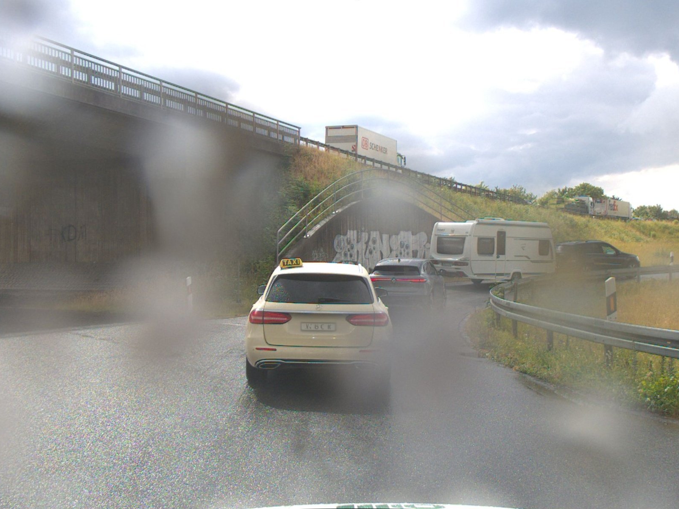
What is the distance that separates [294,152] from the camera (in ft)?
113

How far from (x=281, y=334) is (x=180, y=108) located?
68.4 feet

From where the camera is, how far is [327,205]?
29.6m

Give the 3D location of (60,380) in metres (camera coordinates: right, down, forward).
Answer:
(-3.49, 1.50, 8.65)

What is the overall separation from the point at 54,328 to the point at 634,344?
1213 cm

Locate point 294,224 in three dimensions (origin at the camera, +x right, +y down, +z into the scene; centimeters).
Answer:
(-181, -114, 2748)

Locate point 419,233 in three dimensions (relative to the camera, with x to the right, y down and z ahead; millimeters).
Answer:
(3764, -962, 32400)

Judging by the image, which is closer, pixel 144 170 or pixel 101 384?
pixel 101 384

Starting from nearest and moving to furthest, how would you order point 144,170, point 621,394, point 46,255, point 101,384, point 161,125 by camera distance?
point 621,394, point 101,384, point 161,125, point 144,170, point 46,255

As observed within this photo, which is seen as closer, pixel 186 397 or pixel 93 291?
pixel 186 397

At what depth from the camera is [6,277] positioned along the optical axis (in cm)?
3002

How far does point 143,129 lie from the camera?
2546 cm

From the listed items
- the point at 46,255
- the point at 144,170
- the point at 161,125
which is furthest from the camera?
the point at 46,255

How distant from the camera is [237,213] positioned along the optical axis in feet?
73.1

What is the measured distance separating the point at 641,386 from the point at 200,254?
800 inches

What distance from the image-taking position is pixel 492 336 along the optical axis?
1302cm

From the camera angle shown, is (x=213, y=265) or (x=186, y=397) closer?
(x=186, y=397)

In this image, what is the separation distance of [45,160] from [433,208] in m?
21.0

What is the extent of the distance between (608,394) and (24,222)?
28602mm

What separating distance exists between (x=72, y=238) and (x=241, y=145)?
26.7ft

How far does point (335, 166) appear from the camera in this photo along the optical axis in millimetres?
33872

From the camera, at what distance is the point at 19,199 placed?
30862mm

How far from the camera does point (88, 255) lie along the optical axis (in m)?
29.3
